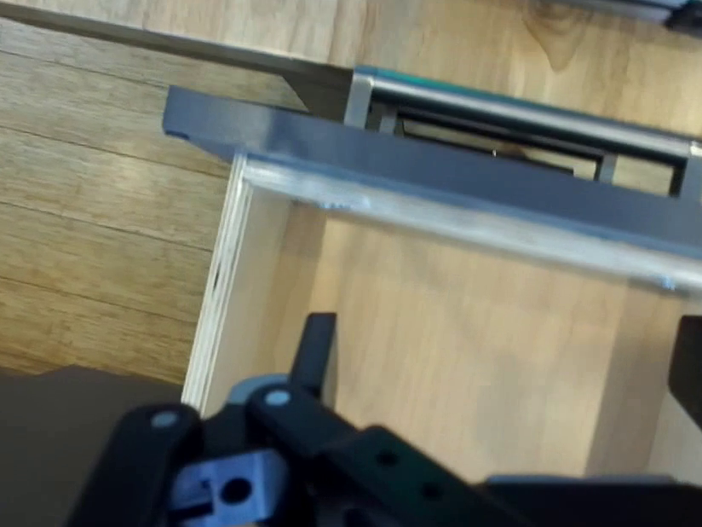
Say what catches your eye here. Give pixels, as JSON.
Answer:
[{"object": "drawer", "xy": [518, 189]}]

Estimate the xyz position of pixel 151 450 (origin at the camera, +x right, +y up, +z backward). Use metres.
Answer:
(-0.032, -0.030, -0.101)

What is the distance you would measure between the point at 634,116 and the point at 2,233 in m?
1.238

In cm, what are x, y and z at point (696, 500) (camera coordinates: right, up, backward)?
(5.1, -3.5, -9.0)

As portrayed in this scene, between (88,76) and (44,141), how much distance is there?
0.501ft

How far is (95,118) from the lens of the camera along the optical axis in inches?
49.16

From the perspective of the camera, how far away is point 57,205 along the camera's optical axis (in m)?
1.259

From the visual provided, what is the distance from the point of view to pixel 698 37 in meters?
0.379

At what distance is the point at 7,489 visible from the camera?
0.644 metres

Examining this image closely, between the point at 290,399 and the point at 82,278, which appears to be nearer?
the point at 290,399

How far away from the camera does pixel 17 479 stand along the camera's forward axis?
2.202 feet

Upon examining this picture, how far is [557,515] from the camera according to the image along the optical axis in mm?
87

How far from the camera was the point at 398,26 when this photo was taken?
1.306 feet

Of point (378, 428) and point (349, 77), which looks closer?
point (378, 428)

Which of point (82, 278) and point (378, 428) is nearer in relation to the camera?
point (378, 428)

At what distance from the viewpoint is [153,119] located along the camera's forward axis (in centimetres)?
123.6

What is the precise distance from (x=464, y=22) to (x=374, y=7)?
0.191 ft

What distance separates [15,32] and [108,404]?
2.543 feet
